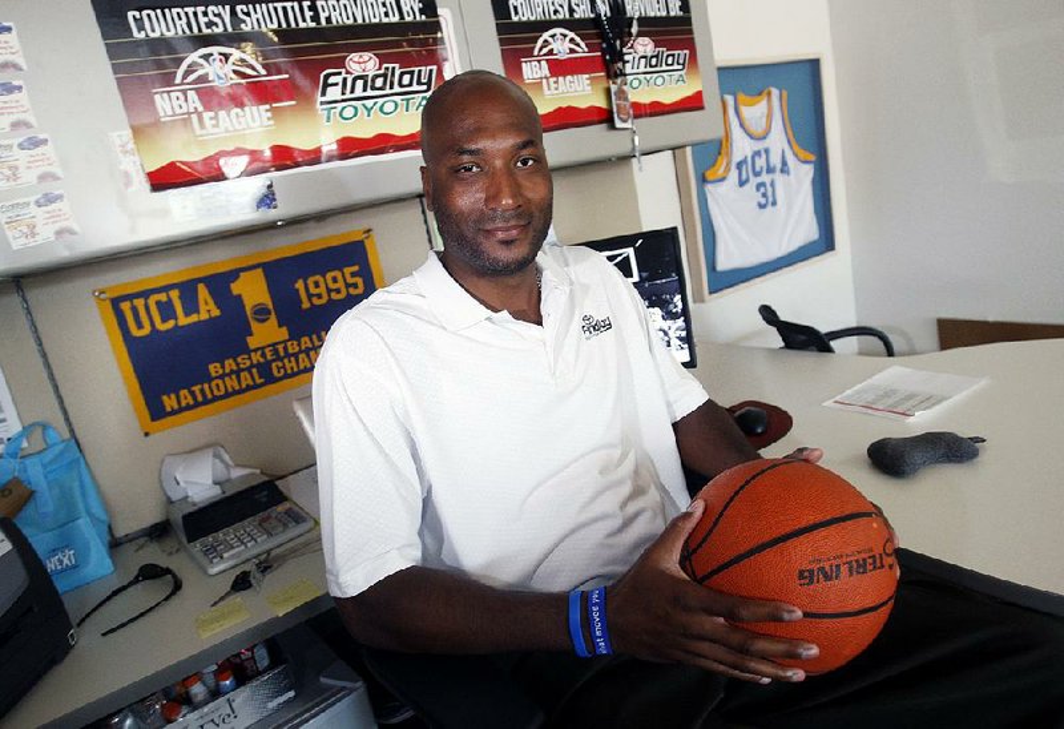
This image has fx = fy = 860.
Prompt: the basketball at (797, 555) how wide
(1) 0.2 feet
(2) 0.7 feet
(3) 0.4 feet
(4) 0.1 feet
Response: 2

Prompt: Estimate which is larger: the set of keys at (264, 570) or the printed document at (903, 393).
(1) the set of keys
(2) the printed document
Response: 2

Prompt: distance camera the set of keys at (264, 570)
(1) 37.5 feet
(2) 4.0 feet
(3) 17.8 feet
(4) 8.5 feet
Response: 2

